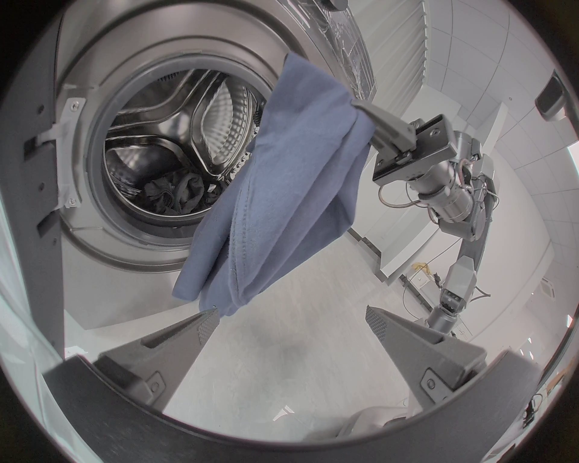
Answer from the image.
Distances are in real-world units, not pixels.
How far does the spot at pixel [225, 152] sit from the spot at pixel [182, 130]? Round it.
7 inches
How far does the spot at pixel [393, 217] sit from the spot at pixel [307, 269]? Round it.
78 inches
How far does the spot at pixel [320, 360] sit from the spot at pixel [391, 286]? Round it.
69 inches
